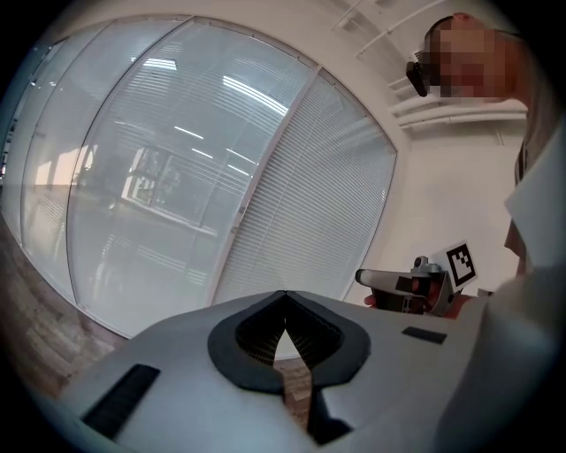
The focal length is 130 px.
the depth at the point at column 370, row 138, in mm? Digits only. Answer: 912
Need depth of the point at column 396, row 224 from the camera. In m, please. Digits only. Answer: 1.200
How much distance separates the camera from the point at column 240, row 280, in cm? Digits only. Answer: 72.3
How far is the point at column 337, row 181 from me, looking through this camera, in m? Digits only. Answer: 0.853
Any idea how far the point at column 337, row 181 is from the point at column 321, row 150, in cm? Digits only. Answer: 23.4
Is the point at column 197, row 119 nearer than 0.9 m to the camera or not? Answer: Yes.
